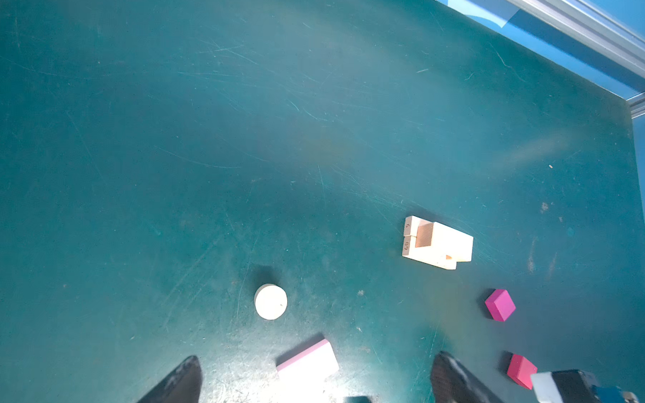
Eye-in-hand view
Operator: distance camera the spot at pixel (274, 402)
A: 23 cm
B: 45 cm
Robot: A
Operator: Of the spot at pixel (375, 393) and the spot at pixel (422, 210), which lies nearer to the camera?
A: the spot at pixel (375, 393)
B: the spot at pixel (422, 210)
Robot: A
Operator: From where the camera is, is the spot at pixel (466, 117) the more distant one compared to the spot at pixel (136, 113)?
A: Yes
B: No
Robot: A
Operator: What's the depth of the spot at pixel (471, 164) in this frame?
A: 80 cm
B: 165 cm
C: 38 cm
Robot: C
